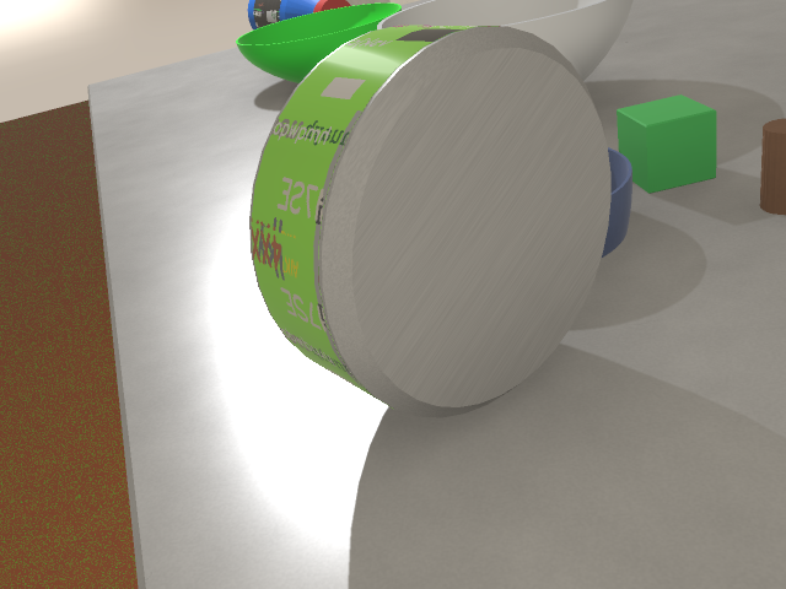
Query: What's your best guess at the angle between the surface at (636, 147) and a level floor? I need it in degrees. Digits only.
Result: 90
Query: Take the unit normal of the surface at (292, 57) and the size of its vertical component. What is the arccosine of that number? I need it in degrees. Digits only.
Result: 60
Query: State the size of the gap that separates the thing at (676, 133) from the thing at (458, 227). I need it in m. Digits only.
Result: 0.074
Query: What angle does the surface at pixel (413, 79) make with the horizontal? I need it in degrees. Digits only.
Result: 48
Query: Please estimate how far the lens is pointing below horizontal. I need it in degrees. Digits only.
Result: 28
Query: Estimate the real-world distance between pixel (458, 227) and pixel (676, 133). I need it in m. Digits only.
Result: 0.142
